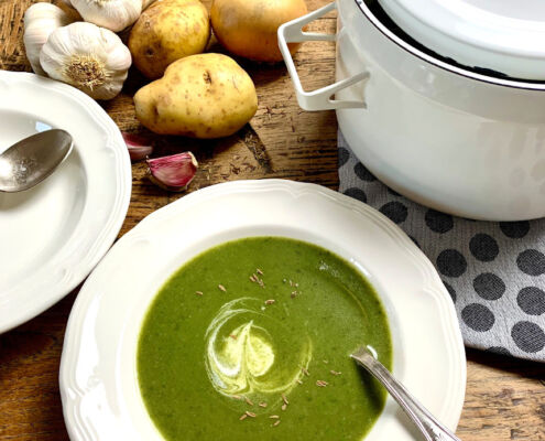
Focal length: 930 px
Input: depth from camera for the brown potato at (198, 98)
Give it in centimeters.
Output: About 59.7 centimeters
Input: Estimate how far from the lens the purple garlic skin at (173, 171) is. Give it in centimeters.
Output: About 59.3 centimeters
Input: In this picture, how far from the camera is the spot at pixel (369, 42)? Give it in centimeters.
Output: About 49.9 centimeters
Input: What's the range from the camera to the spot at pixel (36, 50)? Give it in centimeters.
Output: About 62.3 centimeters
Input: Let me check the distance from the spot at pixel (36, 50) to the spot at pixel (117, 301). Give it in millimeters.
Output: About 195 millimeters
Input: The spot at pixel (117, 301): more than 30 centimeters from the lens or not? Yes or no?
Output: Yes
